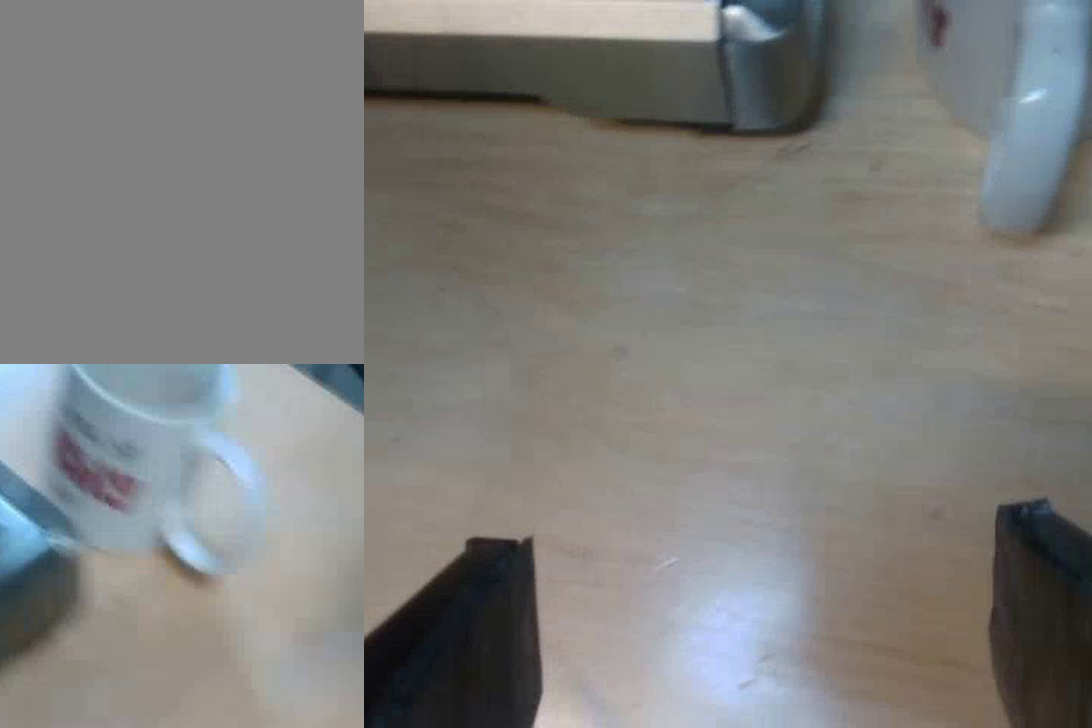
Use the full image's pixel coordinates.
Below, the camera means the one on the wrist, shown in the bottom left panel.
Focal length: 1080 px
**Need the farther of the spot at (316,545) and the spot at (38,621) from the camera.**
It's the spot at (316,545).

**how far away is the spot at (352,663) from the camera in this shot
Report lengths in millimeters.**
I'd say 552 millimetres.

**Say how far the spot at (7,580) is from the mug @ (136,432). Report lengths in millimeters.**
It comes to 92 millimetres.

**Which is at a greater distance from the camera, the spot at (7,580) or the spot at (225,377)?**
The spot at (225,377), by depth.

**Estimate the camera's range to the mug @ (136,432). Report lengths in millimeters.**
The depth is 490 millimetres.

